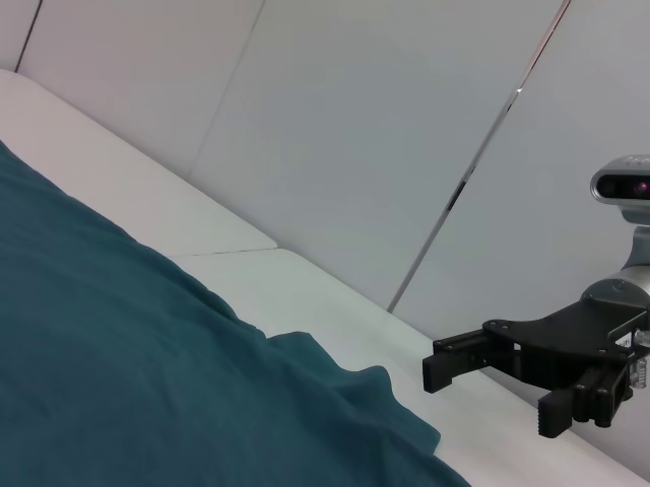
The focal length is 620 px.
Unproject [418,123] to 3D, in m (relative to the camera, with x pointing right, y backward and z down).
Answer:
(0.135, -0.837, -0.169)

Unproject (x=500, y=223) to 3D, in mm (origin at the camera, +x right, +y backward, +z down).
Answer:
(233, -795, -31)

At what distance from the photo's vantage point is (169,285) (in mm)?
571

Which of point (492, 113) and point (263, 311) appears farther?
point (492, 113)

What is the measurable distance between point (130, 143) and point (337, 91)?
0.371 metres

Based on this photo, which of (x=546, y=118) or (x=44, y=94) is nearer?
(x=546, y=118)

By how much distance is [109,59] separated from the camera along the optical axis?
103.8 centimetres

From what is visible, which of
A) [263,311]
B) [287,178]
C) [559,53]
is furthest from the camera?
[287,178]

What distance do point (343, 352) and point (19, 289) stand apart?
0.319m

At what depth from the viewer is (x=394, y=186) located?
2.798ft

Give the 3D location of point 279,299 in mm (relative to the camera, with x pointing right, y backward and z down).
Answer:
(-44, -701, 59)

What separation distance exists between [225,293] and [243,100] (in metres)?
0.419

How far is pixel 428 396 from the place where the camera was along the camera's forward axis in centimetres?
64.5

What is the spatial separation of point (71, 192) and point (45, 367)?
0.348 meters

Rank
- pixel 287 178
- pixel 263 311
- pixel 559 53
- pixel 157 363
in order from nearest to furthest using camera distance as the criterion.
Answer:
pixel 157 363 < pixel 263 311 < pixel 559 53 < pixel 287 178

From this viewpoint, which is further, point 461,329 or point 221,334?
point 461,329

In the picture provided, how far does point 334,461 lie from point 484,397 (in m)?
0.328

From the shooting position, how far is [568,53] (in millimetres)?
757

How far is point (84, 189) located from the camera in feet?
2.368

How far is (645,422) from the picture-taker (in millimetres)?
741

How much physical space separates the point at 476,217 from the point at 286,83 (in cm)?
34.4

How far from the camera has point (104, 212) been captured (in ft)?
2.236

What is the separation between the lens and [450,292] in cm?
82.4
